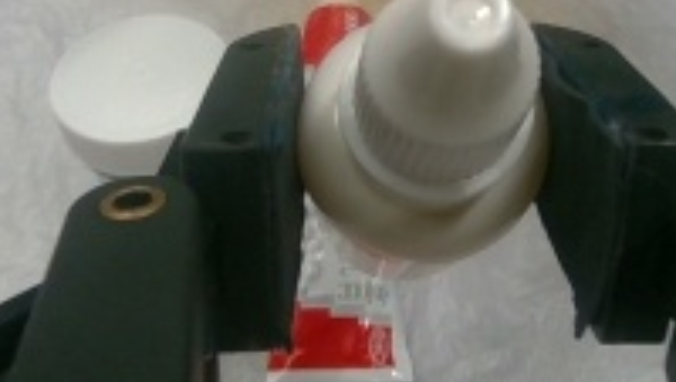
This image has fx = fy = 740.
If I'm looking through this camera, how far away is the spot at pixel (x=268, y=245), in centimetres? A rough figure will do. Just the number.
8
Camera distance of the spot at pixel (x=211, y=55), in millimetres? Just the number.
167
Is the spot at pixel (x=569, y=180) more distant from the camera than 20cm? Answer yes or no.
No.
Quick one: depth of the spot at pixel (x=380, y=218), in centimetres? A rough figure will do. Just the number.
10
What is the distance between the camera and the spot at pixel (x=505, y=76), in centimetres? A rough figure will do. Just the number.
8
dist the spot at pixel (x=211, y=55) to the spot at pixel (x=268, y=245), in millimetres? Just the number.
92
